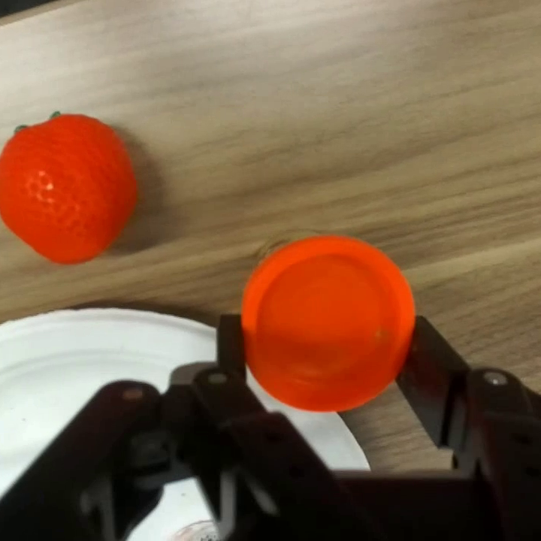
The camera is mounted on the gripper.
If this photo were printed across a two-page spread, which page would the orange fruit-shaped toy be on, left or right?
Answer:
left
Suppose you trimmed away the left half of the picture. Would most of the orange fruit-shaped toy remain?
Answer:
no
